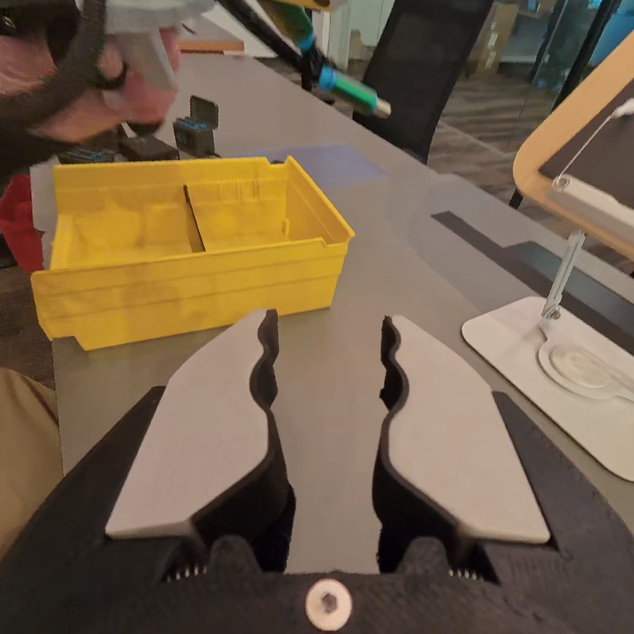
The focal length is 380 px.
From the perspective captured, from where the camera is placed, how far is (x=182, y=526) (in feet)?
0.196

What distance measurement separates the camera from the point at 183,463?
0.231 feet

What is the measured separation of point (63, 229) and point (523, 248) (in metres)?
0.646

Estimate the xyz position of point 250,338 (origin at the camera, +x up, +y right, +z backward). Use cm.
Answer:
(-0.7, -1.9, -11.0)

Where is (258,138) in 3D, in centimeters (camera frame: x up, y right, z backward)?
(40.1, -13.2, -90.9)

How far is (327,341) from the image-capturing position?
41.8 cm

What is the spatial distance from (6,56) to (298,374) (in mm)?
292

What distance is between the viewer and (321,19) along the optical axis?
177.56 inches

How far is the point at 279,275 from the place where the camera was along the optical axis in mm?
394

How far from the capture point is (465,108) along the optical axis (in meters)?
4.177

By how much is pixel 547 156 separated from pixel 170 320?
15.90 inches

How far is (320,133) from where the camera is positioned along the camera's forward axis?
0.976m

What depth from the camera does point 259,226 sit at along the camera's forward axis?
0.569m

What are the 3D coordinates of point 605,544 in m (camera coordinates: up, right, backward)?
(-0.037, 0.047, -0.056)

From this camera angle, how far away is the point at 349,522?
0.272 meters
